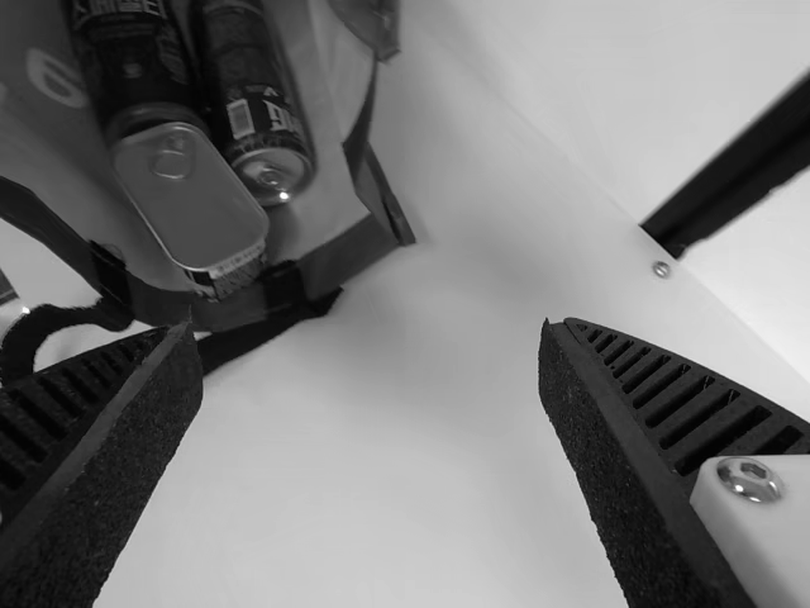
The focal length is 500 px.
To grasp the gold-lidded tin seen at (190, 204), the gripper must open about 0.057 m.
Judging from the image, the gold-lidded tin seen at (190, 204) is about 0.103 m long.
